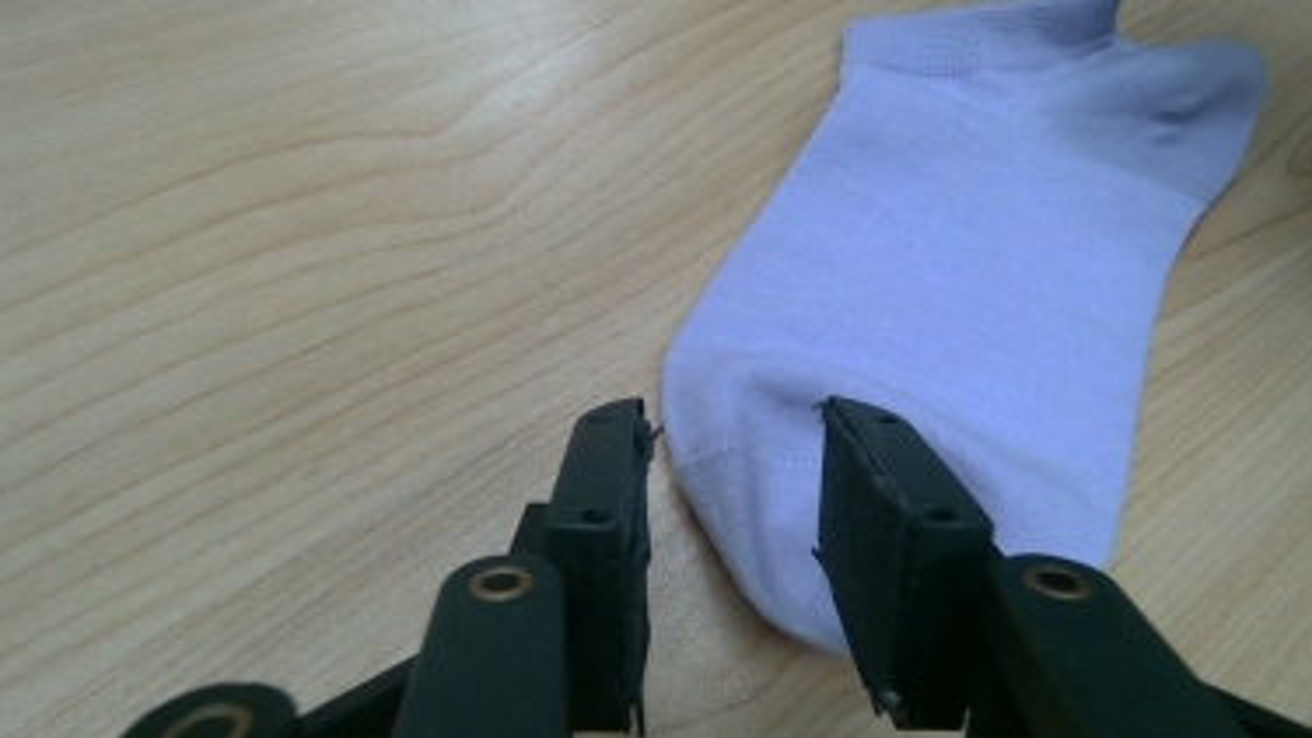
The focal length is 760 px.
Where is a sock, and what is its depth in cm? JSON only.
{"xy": [932, 288], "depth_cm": 14.6}
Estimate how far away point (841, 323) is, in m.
0.14
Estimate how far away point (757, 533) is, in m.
0.10
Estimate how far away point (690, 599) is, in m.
0.12
